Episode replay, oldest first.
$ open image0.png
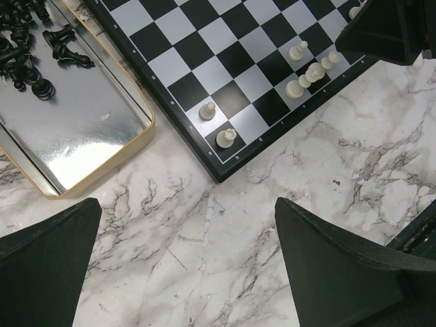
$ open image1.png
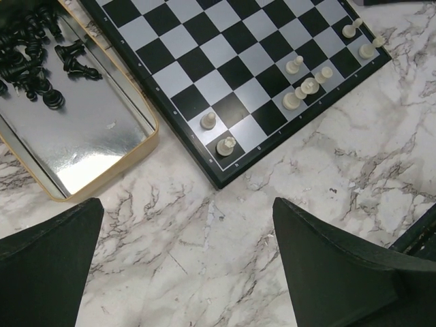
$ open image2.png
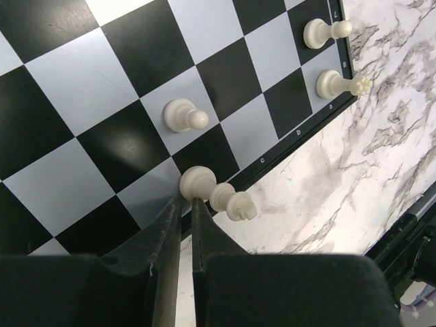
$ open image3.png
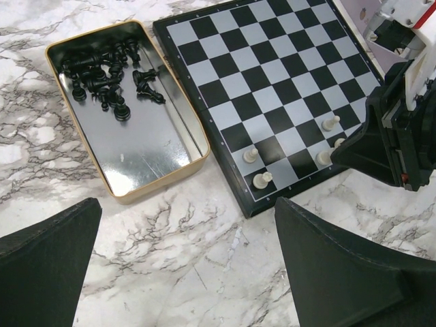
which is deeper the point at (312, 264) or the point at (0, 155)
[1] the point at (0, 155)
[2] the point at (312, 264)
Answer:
1
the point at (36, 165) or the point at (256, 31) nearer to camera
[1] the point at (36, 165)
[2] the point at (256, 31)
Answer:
1
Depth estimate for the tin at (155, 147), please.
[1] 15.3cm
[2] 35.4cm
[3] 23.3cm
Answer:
2
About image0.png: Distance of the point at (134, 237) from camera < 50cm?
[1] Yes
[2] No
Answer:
1
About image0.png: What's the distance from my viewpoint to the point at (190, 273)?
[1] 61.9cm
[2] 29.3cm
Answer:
2
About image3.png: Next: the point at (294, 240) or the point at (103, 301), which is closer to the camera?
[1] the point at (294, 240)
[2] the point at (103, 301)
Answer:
1
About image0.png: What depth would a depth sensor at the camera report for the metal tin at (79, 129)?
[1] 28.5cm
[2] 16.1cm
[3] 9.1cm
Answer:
1
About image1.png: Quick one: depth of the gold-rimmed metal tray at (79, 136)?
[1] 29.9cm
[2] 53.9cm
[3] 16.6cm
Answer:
1
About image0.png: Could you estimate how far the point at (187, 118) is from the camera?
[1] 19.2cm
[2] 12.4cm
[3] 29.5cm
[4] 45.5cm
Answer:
3
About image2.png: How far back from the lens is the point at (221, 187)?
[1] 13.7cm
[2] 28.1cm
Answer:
1
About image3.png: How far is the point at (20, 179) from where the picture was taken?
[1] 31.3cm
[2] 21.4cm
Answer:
1
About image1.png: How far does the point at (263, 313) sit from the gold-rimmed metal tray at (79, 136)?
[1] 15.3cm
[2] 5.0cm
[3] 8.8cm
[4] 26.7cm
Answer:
4
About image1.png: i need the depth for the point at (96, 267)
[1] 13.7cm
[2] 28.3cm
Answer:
2
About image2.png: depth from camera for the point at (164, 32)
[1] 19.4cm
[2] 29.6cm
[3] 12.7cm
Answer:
3
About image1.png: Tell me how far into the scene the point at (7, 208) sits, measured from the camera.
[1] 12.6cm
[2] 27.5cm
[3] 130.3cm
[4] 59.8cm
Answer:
2
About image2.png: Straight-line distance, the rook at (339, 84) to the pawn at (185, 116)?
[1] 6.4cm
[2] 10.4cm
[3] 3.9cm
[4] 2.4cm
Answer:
2
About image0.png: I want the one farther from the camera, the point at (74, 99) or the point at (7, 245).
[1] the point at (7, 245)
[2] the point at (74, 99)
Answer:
2
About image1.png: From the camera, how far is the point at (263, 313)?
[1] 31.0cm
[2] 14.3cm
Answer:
1
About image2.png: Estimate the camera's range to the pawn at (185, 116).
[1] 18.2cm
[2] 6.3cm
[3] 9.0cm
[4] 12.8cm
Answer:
4
